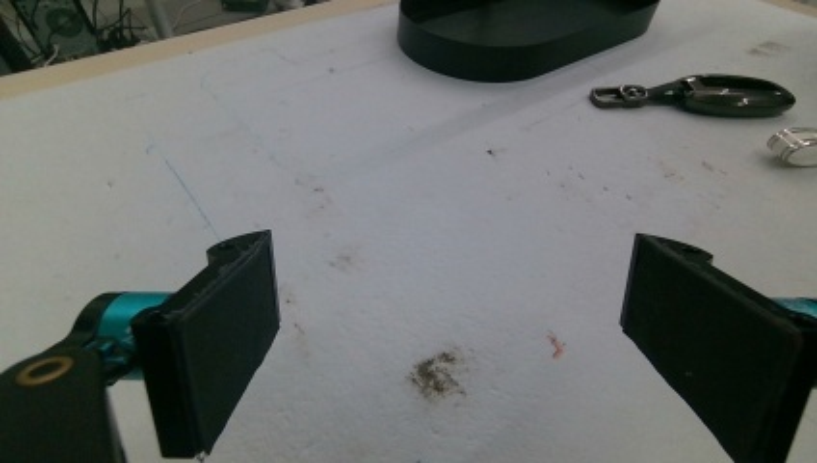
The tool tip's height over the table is 0.082 m.
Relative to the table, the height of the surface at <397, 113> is 0.000 m.
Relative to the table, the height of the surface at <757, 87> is 0.019 m.
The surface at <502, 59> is 0.022 m above the table.
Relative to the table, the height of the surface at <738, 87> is 0.019 m.
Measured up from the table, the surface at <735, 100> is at 0.017 m.
